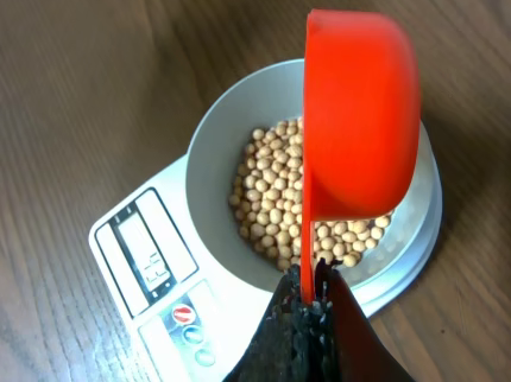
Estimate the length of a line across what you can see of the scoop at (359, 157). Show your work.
Actual span ≈ 2.9 cm
Edges: (303, 156), (415, 158)
Span in the image = sqrt((415 - 303)^2 + (158 - 156)^2) = 112 px
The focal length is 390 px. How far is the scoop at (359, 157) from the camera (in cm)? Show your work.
Depth = focal length * actual span / span in the image = 390 * 2.9 / 112 = 10.1 cm
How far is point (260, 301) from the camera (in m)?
0.225
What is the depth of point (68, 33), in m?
0.345
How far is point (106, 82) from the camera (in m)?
0.322
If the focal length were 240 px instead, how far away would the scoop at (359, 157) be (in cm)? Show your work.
Depth = focal length * actual span / span in the image = 240 * 2.9 / 112 = 6.2 cm
